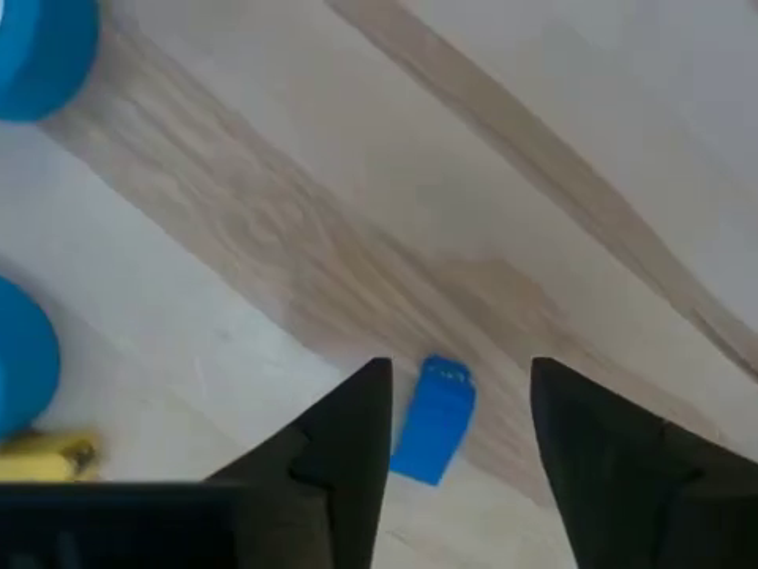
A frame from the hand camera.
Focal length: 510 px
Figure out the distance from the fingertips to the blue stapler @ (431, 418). 5.0 centimetres
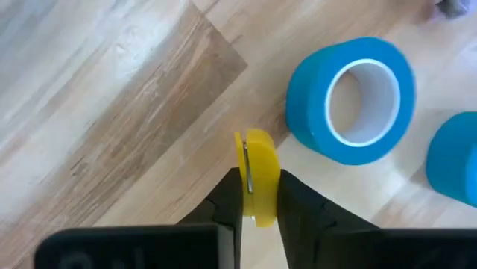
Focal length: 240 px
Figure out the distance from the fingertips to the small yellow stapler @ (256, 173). 1.5 centimetres
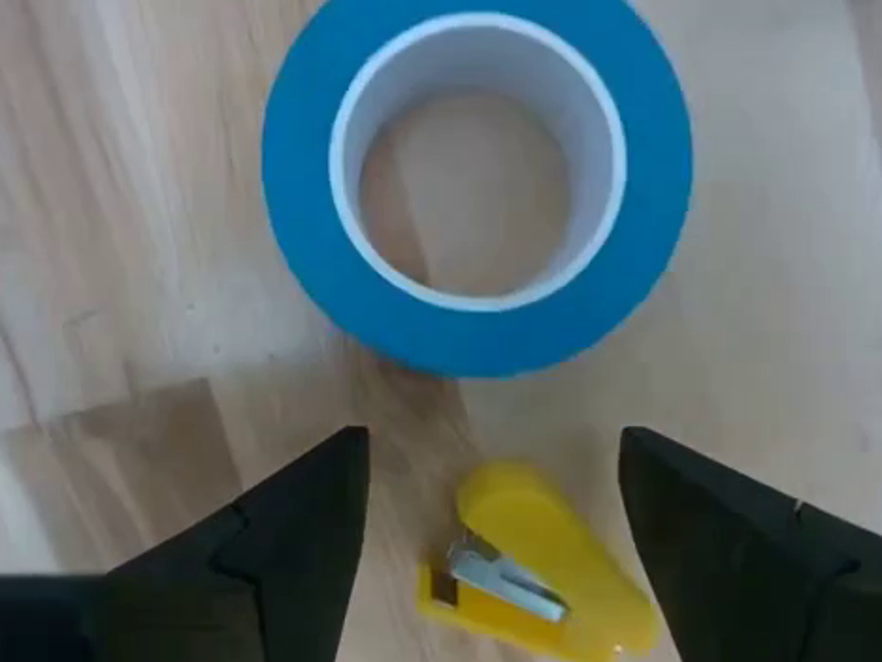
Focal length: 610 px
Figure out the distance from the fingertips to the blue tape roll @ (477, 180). 4.9 centimetres
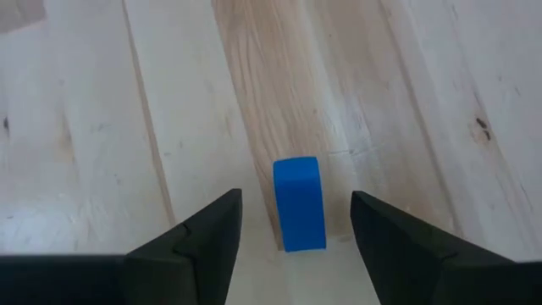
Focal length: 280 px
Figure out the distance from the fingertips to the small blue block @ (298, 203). 0.5 centimetres
